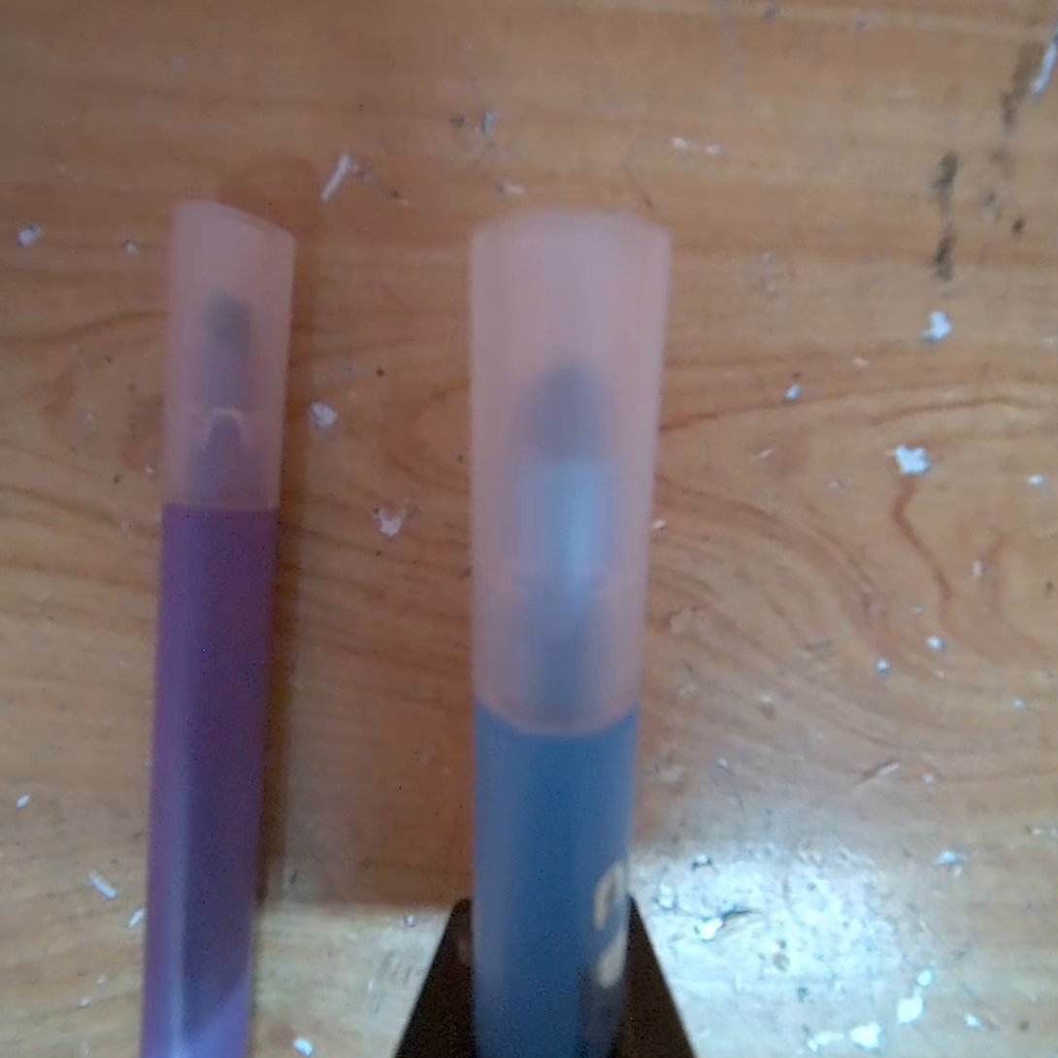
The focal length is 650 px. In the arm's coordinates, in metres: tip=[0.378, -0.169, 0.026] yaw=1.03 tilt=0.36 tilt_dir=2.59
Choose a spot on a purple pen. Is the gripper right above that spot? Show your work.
Purple pen: pixel (237, 536)
Going straight down, the gripper lands at: (523, 938)
Gap right in the image ≈ -0.040 m
Gap up in the image ≈ 0.054 m
Image right, in the arm's axes = (cos(yaw), sin(yaw)) = (cos(1.03), sin(1.03)) = (0.515, 0.857)
Image up, in the arm's axes = (-sin(yaw), cos(yaw)) = (-0.857, 0.515)
Move = gap right * image right + gap up * image up = -0.040 * (0.515, 0.857) + 0.054 * (-0.857, 0.515) = (-0.067, -0.006) m
Target = tip + move = (0.378, -0.169) + (-0.067, -0.006) = (0.311, -0.175) m
Length of the move = sqrt((-0.067)^2 + (-0.006)^2) = 0.067 m
Lined up (within 0.02 m)? 0.067 >= 0.02, so no
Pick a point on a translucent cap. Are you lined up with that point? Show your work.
Translucent cap: pixel (224, 418)
Going straight down, the gripper lands at: (523, 938)
Gap right in the image ≈ -0.040 m
Gap up in the image ≈ 0.069 m
Image right, in the arm's axes = (cos(yaw), sin(yaw)) = (cos(1.03), sin(1.03)) = (0.515, 0.857)
Image up, in the arm's axes = (-sin(yaw), cos(yaw)) = (-0.857, 0.515)
Move = gap right * image right + gap up * image up = -0.040 * (0.515, 0.857) + 0.069 * (-0.857, 0.515) = (-0.080, 0.001) m
Target = tip + move = (0.378, -0.169) + (-0.080, 0.001) = (0.298, -0.168) m
Length of the move = sqrt((-0.080)^2 + 0.001^2) = 0.080 m
Lined up (within 0.02 m)? 0.080 >= 0.02, so no
